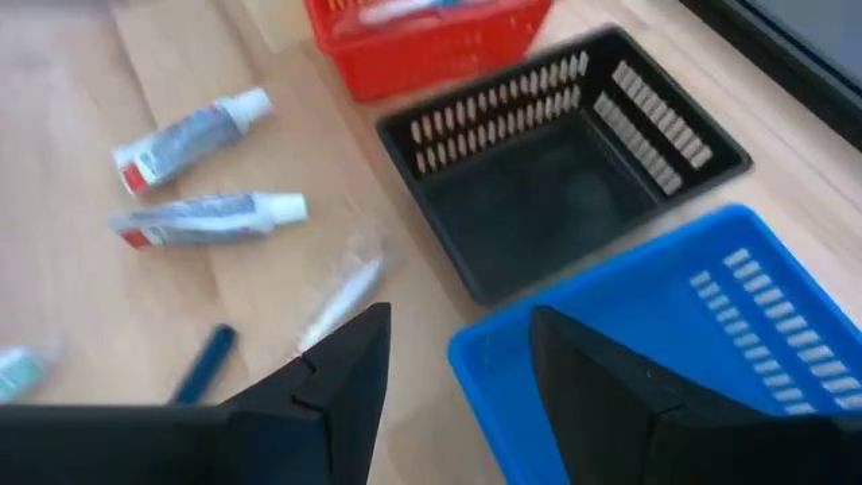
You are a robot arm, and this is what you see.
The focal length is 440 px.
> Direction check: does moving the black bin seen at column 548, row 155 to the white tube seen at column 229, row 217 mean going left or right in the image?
Left
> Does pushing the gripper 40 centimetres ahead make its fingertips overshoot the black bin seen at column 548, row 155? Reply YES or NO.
YES
